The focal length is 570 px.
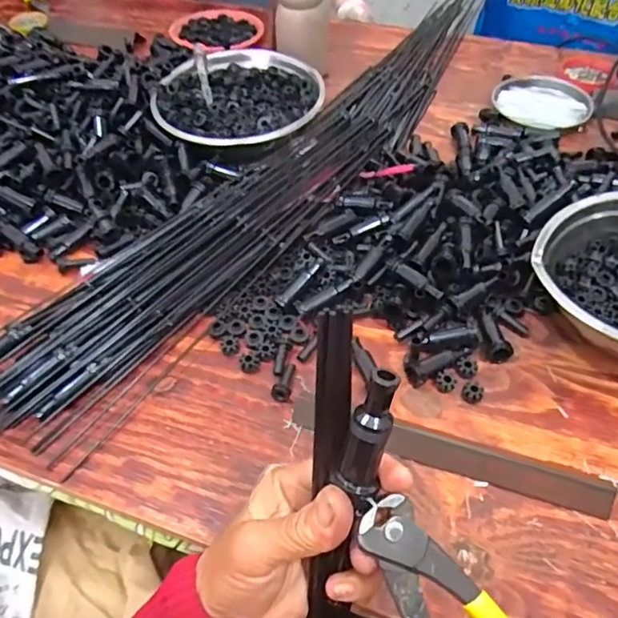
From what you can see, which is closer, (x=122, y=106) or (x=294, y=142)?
(x=294, y=142)

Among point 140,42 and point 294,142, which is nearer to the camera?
point 294,142

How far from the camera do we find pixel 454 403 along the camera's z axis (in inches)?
20.55

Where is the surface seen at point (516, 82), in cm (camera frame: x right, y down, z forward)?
(31.7, -34.7, 87.0)

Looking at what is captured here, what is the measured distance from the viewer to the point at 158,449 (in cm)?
50.2

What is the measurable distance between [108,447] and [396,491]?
1.064 feet

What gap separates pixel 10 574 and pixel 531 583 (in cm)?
77.2

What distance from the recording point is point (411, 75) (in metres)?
0.90

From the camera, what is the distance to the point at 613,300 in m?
0.57

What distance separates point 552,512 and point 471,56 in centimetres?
79.8

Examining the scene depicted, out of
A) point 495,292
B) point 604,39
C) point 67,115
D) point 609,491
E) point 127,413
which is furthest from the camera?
point 604,39

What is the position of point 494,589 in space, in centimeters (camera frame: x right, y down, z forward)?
(13.7, 20.7, 42.0)

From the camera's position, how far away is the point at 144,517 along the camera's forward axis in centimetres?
46.6

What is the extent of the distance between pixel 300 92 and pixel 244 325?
1.272 ft

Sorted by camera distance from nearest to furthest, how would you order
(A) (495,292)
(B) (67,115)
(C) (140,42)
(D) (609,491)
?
(D) (609,491) → (A) (495,292) → (B) (67,115) → (C) (140,42)

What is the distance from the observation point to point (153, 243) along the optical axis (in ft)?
1.96

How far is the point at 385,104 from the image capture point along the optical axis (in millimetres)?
832

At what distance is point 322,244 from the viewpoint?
63.6 cm

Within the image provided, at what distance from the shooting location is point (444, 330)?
0.55m

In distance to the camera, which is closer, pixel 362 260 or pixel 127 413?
pixel 127 413

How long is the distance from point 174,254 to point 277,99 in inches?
12.96

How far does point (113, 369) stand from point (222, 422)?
0.386 ft

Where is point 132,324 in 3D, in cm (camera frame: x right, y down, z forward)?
(-17.3, 1.5, 55.7)
